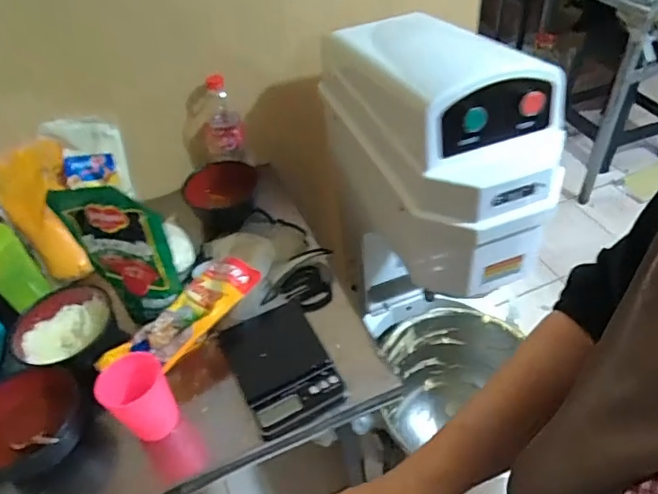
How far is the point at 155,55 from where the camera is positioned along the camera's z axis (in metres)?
1.216

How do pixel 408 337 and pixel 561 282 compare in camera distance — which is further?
pixel 561 282

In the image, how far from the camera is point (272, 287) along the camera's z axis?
0.828 meters

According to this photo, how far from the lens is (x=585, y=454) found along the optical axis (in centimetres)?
21.7

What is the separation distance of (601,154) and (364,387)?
1.486 m

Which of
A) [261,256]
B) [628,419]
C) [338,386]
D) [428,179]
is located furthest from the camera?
[261,256]

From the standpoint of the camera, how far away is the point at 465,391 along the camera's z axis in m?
1.298

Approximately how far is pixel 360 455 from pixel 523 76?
3.046 ft

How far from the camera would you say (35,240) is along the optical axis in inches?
35.26

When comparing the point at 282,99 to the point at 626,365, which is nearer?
the point at 626,365

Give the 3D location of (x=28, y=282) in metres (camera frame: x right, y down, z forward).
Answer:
(-0.483, 0.056, 0.817)

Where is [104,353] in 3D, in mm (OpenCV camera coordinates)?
(-320, 152, 726)

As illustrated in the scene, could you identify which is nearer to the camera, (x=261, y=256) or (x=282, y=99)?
(x=261, y=256)

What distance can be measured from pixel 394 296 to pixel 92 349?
0.671m

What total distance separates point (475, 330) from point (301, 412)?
0.598 m

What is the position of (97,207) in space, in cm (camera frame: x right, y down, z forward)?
(-32.1, -5.5, 70.1)

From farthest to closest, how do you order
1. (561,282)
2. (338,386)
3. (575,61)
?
(575,61)
(561,282)
(338,386)

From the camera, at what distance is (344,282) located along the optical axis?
1.255 metres

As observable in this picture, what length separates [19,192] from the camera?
87.7 centimetres

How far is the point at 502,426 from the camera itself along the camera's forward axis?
345 mm

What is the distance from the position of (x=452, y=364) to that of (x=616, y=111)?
1.037m

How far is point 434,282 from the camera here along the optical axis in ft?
2.820

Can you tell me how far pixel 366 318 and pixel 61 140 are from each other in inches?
29.20
